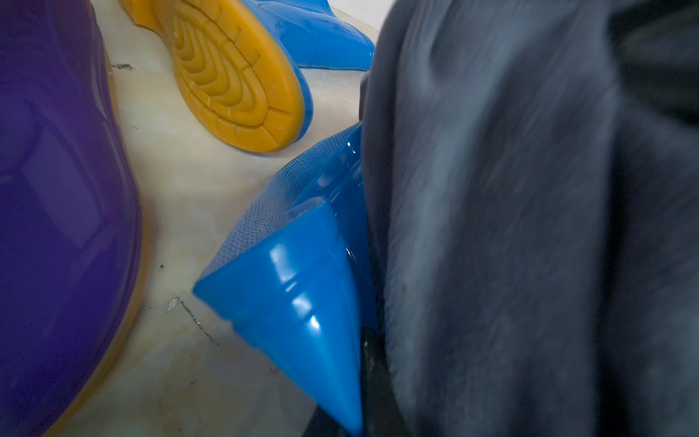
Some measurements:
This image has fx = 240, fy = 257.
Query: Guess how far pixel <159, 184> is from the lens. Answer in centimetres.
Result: 15.8cm
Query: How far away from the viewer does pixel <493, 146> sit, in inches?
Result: 2.4in
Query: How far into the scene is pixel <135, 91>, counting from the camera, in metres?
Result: 0.182m
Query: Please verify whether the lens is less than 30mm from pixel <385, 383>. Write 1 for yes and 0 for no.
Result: 0
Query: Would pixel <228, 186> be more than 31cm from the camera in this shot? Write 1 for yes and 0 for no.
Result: 0
